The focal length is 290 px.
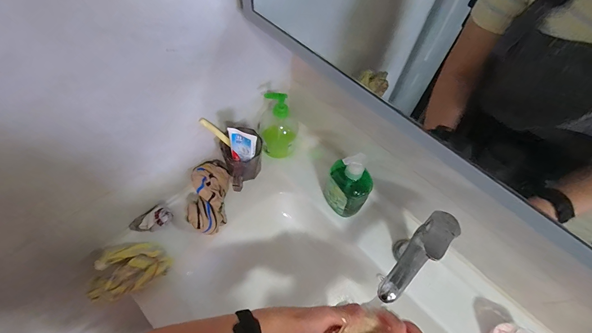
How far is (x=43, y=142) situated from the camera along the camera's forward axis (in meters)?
0.335

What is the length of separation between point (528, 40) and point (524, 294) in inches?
16.55

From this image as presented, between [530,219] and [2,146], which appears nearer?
[2,146]

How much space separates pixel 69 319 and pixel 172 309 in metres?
0.236

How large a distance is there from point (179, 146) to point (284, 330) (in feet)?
1.108

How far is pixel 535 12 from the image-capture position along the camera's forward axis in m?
0.436

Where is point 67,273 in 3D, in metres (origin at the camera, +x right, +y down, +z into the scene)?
(-0.396, 0.185, 0.496)

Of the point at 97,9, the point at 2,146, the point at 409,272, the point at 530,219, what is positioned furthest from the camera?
the point at 530,219

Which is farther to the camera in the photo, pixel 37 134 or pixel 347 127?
pixel 347 127

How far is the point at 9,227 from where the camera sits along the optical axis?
36.7cm

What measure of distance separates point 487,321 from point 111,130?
0.684m

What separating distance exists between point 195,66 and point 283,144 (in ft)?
0.899

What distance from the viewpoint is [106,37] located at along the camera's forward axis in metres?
0.300

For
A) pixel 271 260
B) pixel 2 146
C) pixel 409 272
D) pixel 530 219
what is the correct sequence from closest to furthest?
pixel 2 146 → pixel 409 272 → pixel 530 219 → pixel 271 260

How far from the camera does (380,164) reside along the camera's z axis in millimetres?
589

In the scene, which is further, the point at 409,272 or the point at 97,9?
the point at 409,272

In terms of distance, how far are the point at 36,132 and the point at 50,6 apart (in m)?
0.151

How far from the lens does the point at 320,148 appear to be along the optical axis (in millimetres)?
652

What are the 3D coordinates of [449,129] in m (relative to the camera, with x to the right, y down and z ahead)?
(0.300, -0.072, 0.560)

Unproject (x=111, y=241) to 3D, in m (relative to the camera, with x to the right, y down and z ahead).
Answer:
(-0.339, 0.139, 0.527)

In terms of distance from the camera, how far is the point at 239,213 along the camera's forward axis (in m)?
0.598

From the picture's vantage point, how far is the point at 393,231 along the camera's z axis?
1.895ft

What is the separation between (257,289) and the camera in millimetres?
602
